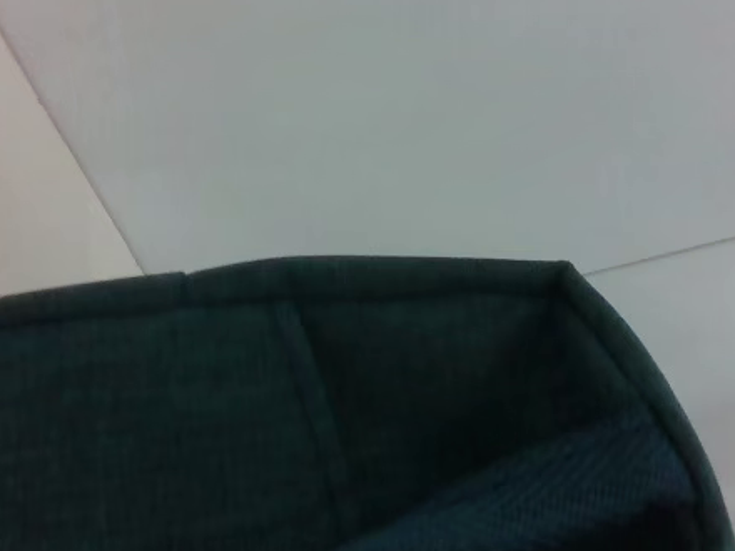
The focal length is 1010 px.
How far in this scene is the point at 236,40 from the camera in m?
0.456

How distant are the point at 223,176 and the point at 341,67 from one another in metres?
0.091

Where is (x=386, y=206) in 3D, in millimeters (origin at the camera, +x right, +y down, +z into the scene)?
(11, -39, 570)

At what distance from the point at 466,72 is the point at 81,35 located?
0.588 feet

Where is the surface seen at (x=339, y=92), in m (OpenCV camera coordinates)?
(-0.013, -0.088, 0.493)

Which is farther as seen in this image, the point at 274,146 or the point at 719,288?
the point at 719,288

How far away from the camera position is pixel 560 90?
1.704 ft

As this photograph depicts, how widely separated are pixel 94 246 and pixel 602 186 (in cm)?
28.6

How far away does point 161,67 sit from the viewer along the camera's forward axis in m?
0.461

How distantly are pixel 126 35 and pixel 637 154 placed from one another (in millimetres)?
287

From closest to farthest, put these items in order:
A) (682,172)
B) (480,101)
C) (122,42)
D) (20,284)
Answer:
1. (20,284)
2. (122,42)
3. (480,101)
4. (682,172)

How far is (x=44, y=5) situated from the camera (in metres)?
0.425

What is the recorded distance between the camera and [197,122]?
19.38 inches

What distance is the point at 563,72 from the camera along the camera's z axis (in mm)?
510

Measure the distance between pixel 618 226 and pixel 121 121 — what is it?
308 mm

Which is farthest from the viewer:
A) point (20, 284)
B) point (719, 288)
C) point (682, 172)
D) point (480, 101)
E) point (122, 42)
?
point (719, 288)

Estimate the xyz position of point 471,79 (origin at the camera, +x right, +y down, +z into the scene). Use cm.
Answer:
(5.1, -9.6, 50.1)

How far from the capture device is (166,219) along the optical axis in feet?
1.797

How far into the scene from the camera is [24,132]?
17.13 inches

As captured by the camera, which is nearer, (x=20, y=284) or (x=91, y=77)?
(x=20, y=284)

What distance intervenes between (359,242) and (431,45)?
148mm

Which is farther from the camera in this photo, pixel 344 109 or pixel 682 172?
pixel 682 172

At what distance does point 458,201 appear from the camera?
1.892 ft
